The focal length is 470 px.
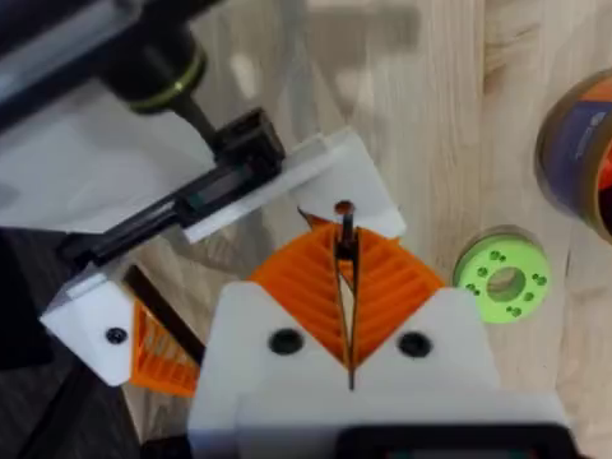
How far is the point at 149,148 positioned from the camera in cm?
15.1

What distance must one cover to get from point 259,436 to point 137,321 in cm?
15.6

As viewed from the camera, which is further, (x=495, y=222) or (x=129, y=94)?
(x=495, y=222)

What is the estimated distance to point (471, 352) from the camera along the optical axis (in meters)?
0.131

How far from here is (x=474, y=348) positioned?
13.3cm

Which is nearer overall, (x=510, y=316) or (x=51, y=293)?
(x=510, y=316)

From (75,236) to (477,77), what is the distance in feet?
1.036

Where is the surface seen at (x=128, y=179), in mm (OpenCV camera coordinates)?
(-59, -17, 160)

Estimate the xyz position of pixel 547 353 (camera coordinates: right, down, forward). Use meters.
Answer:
(0.258, 0.133, 0.483)

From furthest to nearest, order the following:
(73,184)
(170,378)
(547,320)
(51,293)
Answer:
(51,293) > (547,320) > (170,378) > (73,184)

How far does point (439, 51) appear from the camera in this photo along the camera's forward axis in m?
0.361

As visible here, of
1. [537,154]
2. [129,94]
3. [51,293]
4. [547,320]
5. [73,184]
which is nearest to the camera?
[129,94]

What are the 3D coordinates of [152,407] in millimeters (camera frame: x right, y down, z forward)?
(-154, 179, 484)

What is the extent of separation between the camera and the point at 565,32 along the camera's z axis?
359 millimetres

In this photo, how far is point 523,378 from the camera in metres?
0.493

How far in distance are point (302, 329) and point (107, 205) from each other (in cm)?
8.4

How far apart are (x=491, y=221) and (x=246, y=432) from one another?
14.58 inches

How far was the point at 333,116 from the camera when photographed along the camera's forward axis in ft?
1.237

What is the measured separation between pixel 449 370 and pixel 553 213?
14.03 inches

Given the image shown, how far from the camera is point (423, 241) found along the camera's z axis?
16.70 inches

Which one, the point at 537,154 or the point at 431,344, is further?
the point at 537,154

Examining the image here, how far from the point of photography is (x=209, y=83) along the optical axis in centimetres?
36.4

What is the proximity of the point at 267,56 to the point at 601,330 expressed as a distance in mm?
434
